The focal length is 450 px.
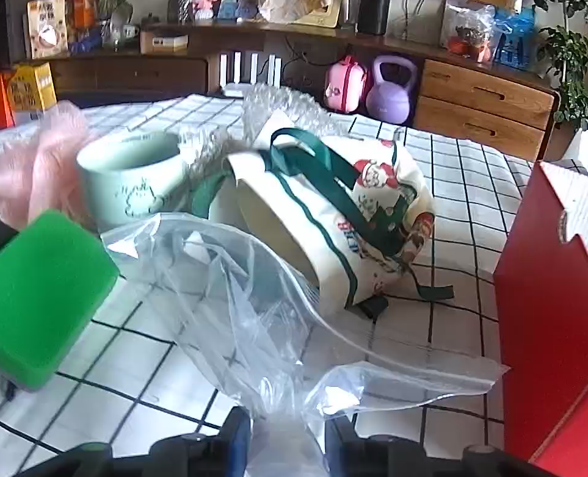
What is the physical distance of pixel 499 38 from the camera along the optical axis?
1.571 meters

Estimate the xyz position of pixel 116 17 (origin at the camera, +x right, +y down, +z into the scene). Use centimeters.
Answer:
(-90.7, -119.8, 206.9)

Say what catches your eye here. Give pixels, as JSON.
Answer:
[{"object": "clear plastic bag", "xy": [250, 286]}]

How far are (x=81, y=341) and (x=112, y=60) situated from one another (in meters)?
1.966

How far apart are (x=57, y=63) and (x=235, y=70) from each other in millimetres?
922

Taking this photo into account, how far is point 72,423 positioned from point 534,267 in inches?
11.34

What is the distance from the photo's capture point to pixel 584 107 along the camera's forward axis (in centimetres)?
140.3

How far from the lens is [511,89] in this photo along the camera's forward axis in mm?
1478

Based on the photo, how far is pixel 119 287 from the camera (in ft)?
1.004

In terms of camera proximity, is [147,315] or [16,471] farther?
[147,315]

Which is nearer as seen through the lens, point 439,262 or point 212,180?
point 212,180

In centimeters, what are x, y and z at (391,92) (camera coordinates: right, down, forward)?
(36.6, -56.5, 165.1)

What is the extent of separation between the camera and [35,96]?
1.923m

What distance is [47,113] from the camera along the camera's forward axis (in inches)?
14.28

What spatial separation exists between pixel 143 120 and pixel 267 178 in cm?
38.9

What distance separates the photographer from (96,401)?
0.222 meters

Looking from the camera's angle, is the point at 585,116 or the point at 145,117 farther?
the point at 585,116

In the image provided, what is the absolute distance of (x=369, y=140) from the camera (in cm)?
36.6
